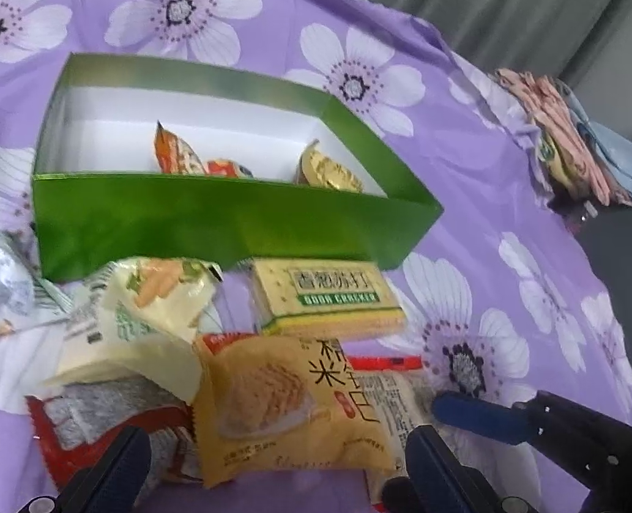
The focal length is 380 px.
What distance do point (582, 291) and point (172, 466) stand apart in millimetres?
809

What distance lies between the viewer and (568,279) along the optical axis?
656mm

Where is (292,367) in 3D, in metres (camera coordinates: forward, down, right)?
(0.164, 0.050, -0.010)

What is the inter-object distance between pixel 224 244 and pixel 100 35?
46.2 centimetres

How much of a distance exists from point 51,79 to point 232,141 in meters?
0.23

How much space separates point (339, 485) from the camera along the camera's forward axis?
0.16 m

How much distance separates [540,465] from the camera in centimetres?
23.3

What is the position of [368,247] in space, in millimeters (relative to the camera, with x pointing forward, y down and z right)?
(274, -7, 38)

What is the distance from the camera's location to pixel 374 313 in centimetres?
23.8

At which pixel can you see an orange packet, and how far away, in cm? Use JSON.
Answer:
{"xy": [176, 154], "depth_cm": 22.0}

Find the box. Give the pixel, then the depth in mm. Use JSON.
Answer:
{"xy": [222, 227], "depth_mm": 199}

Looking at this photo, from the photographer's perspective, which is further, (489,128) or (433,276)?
(489,128)

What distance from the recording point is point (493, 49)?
1.07 metres

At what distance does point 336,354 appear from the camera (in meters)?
0.18

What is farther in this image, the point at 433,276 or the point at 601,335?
the point at 601,335

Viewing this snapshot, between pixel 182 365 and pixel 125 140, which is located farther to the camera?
pixel 125 140

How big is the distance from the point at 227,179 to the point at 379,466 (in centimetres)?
15.3

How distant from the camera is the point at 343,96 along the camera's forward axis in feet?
1.88

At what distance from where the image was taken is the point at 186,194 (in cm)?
17.1
